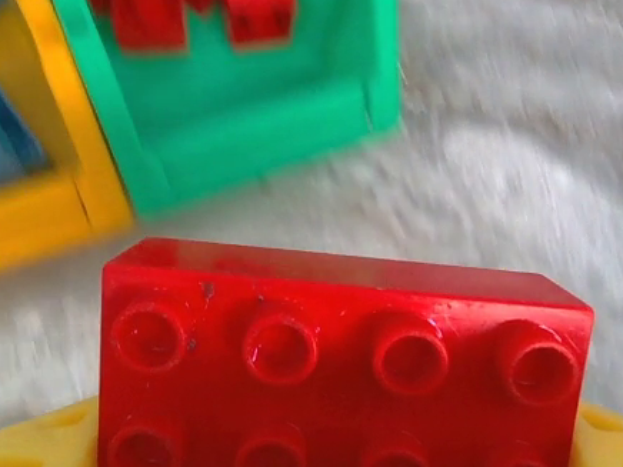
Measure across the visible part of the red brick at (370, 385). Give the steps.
Actual size ≈ 6.1 cm
Edges: (100, 359), (578, 405)
Size in pixels = sqrt((578 - 100)^2 + (405 - 359)^2) = 480 px
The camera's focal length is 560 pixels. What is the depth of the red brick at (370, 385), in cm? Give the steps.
Depth = focal length * actual size / size in pixels = 560 * 6.1 / 480 = 7.1 cm
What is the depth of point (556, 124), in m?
0.301
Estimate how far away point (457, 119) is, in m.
0.293
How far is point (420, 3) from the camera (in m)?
0.312
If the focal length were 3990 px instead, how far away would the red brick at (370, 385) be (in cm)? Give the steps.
Depth = focal length * actual size / size in pixels = 3990 * 6.1 / 480 = 50.7 cm
